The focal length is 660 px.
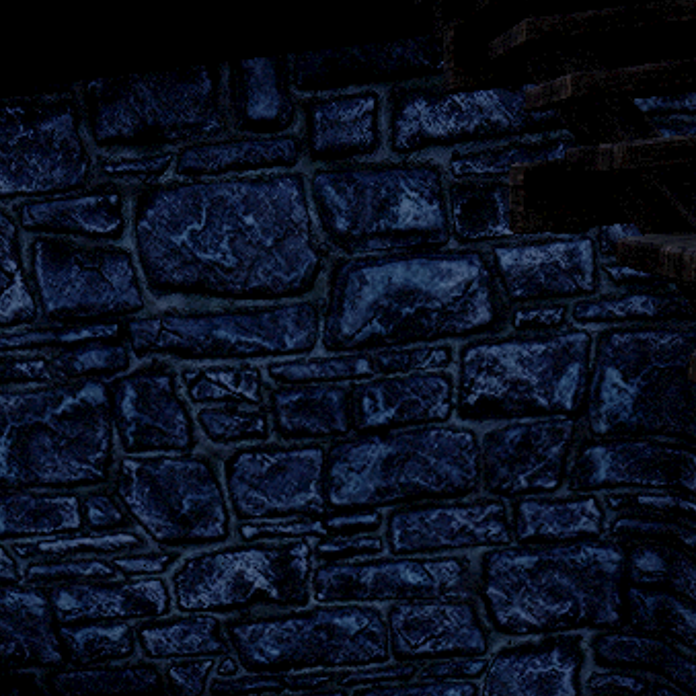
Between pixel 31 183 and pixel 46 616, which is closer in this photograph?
pixel 31 183

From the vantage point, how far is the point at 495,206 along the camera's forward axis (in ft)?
15.1

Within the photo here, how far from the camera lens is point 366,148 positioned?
4436mm

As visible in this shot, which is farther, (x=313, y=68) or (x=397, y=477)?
(x=397, y=477)

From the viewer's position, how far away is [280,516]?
197 inches

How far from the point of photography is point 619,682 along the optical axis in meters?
5.63

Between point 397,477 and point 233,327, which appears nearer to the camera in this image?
point 233,327

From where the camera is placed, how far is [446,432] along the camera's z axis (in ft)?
16.3

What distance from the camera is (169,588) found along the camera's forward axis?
5.07 metres

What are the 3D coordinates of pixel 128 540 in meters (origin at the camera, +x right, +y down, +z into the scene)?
(-1.75, 1.54, 4.94)

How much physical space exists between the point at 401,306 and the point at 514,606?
2677 mm

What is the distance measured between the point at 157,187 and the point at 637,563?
458 cm

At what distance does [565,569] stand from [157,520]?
10.7 ft

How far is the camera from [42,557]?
4904 millimetres

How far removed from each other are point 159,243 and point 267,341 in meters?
1.00

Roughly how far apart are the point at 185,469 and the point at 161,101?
2.55 m

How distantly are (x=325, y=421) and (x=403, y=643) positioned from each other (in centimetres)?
210

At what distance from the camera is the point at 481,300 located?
4747 millimetres

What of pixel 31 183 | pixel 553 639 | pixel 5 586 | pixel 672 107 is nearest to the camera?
pixel 31 183

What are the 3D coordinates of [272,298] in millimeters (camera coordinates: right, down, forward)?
(-543, -330, 4603)

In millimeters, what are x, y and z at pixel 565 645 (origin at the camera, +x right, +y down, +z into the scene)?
(1798, 2499, 5517)

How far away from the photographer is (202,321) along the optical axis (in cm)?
459

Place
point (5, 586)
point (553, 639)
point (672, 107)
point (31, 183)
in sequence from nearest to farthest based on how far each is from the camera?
point (31, 183), point (672, 107), point (5, 586), point (553, 639)
